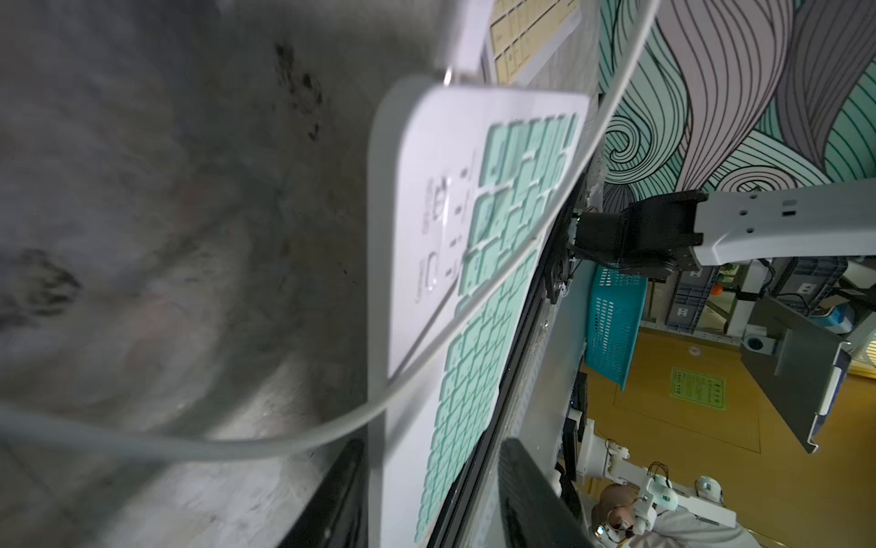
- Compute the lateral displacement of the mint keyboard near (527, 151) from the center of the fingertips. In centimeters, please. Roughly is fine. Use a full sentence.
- The lateral offset of the mint keyboard near (527, 151) from the gripper fingertips is 3 centimeters right.
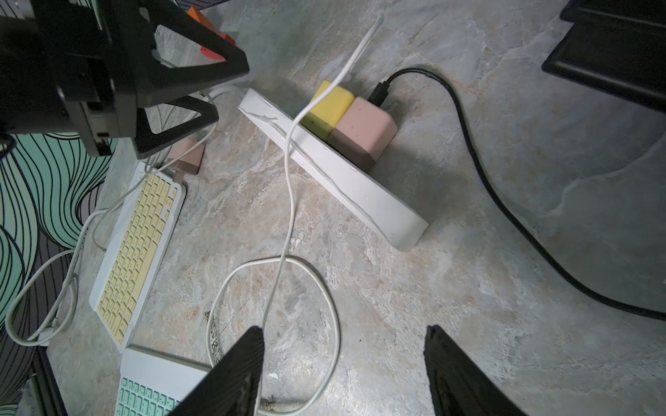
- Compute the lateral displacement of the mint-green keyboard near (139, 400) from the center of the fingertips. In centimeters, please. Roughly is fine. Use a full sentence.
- The lateral offset of the mint-green keyboard near (139, 400) from the gripper fingertips is 26 centimeters left.
